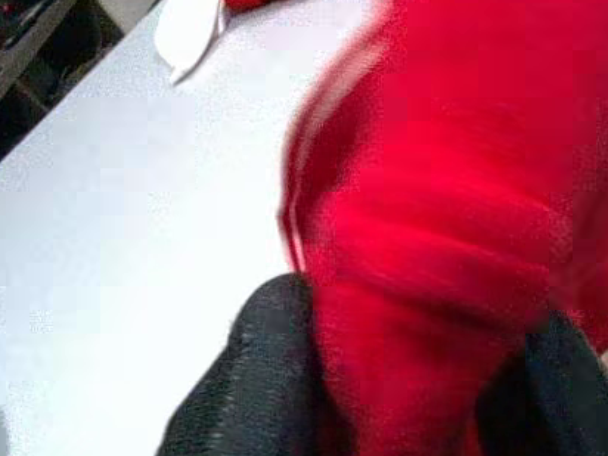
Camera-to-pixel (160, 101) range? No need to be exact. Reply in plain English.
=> I'd estimate 64 centimetres.
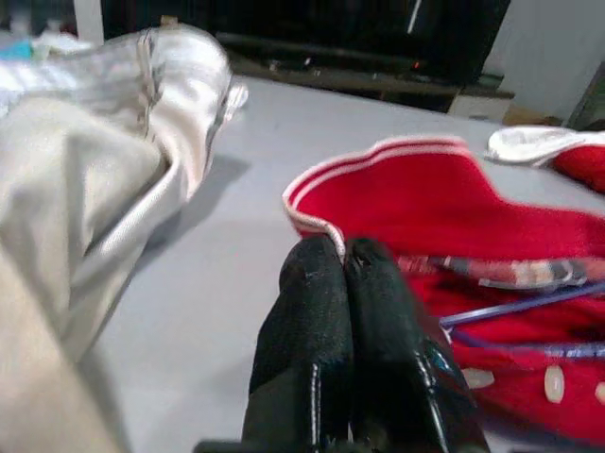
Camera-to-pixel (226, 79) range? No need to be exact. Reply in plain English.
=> I'd estimate 27 centimetres.
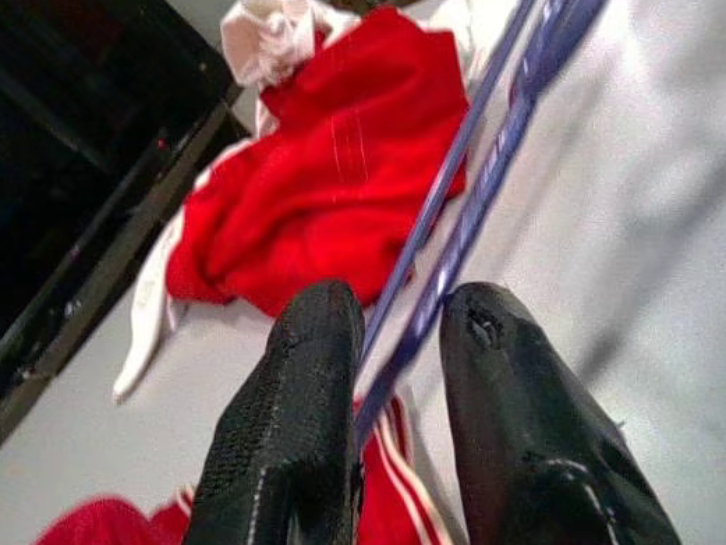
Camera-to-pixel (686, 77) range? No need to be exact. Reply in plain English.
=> I'd estimate 23 centimetres.
